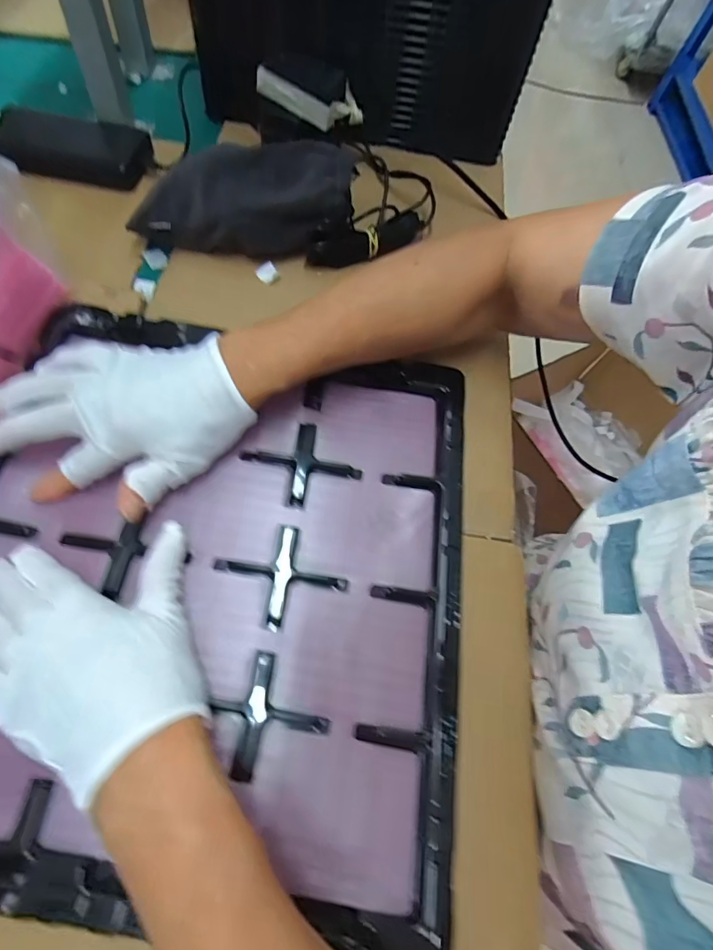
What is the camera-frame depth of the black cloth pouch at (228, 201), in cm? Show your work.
Edges: (130, 217), (351, 217)
Real size across the view ≈ 20.4 cm
Size in pixels = 351 − 130 = 221 px
Focal length ≈ 450 px
Depth = focal length × real size / size in pixels = 450 × 20.4 / 221 = 41.5 cm
